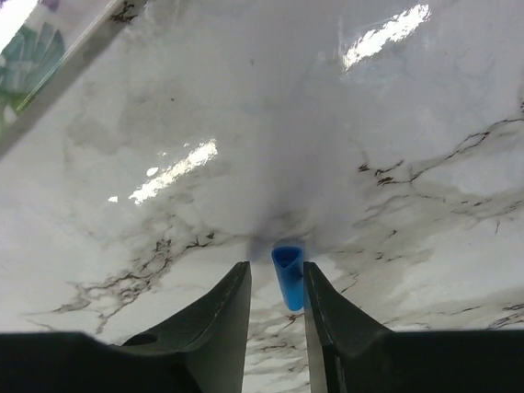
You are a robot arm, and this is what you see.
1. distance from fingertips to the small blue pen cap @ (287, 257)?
0.8cm
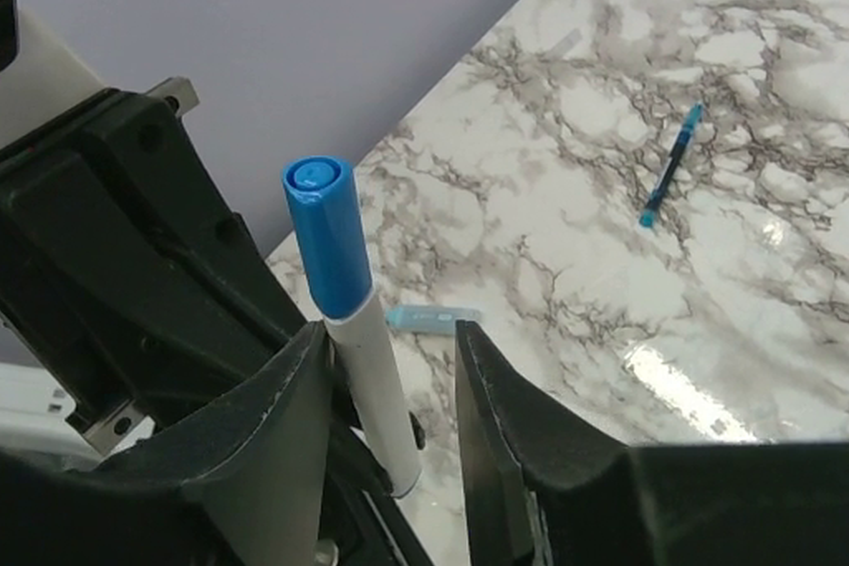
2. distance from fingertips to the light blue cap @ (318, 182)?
5.1cm
